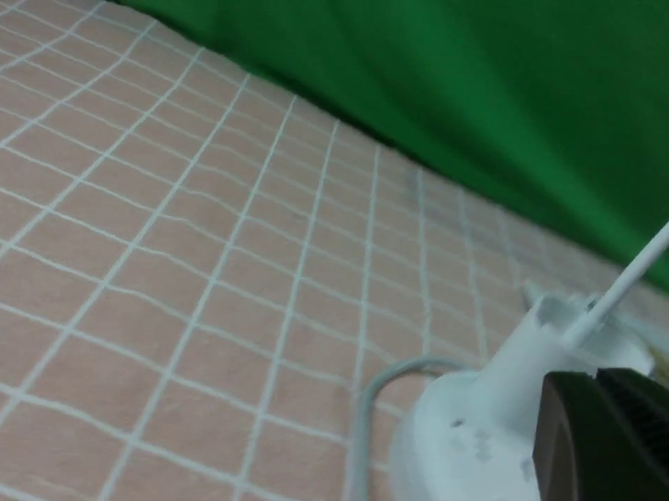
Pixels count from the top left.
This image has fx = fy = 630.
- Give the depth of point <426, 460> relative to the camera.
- It's roughly 29.3 centimetres from the lens.
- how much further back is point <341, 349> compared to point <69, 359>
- Roughly 9.1 centimetres farther from the camera.
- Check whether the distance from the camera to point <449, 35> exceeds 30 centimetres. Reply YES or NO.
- YES.
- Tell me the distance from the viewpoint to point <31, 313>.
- 29.8 centimetres, roughly.
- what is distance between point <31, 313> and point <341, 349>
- Estimated: 16.7 centimetres.
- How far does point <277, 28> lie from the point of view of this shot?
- Estimated at 66.9 centimetres.
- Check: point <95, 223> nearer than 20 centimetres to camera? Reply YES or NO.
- NO.
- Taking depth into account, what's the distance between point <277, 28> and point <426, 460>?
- They're about 51.2 centimetres apart.
